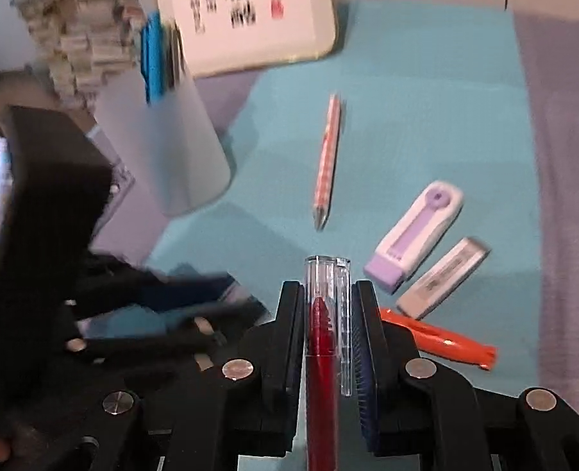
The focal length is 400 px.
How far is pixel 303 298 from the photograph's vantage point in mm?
116

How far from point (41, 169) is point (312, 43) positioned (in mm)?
337

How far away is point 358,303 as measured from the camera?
11.0cm

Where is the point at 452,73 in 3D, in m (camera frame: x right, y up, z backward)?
(0.145, 0.144, -0.311)

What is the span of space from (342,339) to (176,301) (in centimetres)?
12.4

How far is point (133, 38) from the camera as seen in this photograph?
3.289 ft

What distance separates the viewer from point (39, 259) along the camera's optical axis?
8.9cm

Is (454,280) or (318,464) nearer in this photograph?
(318,464)

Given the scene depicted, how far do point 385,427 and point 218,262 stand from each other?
195mm

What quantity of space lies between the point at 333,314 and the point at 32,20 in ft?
5.525

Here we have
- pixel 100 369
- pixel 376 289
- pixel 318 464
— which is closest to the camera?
pixel 318 464

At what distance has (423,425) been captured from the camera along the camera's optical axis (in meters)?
0.069

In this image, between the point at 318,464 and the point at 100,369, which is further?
the point at 100,369

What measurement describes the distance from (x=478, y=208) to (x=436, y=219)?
0.038 m

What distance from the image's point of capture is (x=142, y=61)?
0.784 ft

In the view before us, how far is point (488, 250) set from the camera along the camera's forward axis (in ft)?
0.691

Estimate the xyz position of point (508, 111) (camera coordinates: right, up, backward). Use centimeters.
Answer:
(17.5, 9.6, -26.9)

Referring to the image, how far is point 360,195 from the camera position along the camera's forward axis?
0.258m

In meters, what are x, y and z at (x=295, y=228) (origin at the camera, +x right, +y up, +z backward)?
(0.004, 0.004, -0.255)

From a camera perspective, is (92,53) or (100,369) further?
(92,53)

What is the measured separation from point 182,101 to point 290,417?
201 millimetres

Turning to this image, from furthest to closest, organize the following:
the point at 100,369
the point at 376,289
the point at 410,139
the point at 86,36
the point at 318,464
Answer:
the point at 86,36, the point at 410,139, the point at 376,289, the point at 100,369, the point at 318,464

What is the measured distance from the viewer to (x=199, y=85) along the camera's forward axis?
391mm
